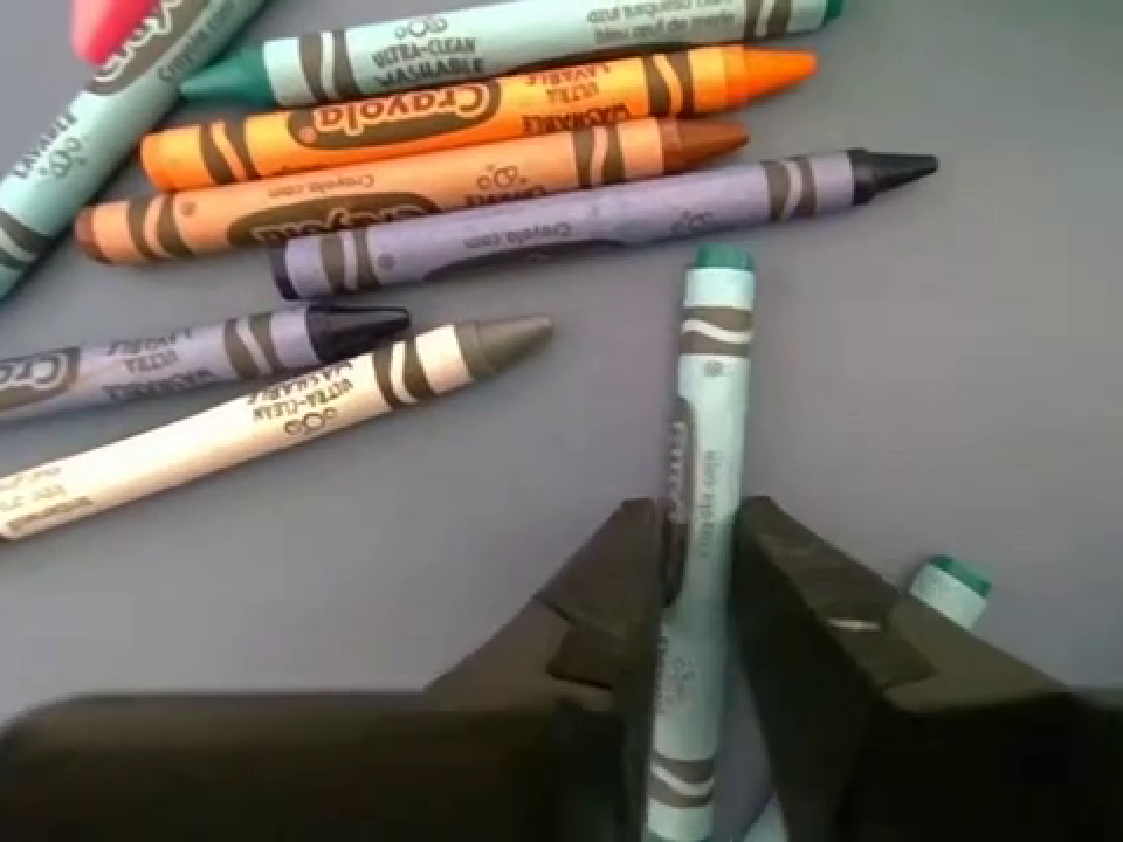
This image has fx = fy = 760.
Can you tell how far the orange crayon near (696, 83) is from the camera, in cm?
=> 10.3
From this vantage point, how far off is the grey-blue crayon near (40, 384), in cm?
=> 10.0
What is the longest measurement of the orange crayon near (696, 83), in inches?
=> 3.6
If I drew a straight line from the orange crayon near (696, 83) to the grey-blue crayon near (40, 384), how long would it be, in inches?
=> 3.8
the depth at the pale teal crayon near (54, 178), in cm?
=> 10.0
